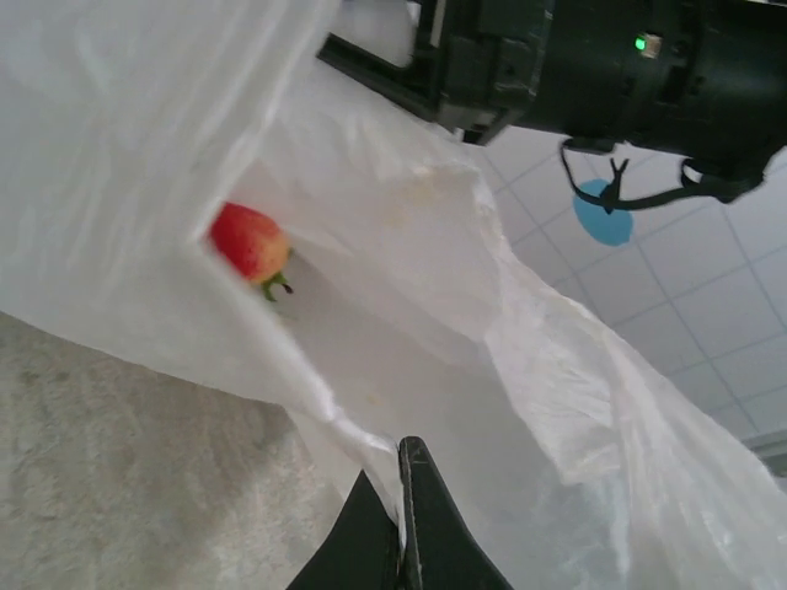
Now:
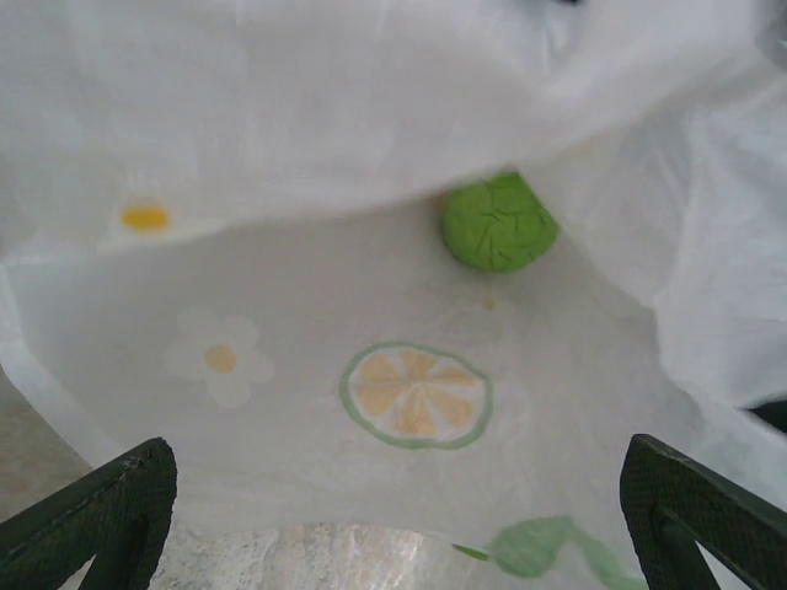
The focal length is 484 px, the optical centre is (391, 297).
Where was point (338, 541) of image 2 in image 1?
out of view
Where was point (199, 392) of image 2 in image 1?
out of view
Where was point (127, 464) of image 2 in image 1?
on the gripper
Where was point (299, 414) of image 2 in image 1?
out of view
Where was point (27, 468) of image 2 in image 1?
out of view
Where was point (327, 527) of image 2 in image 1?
out of view
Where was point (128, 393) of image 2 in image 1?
out of view
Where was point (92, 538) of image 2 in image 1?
on the gripper
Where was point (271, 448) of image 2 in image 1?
out of view
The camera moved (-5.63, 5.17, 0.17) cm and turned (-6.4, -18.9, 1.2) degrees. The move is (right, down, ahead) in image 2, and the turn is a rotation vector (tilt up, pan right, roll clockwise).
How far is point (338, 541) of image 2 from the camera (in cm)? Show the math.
In image 1: out of view, so can't triangulate
Depth by eye ≈ 20.9 cm
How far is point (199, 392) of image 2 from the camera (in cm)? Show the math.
In image 1: out of view, so can't triangulate
Depth by eye ≈ 20.3 cm
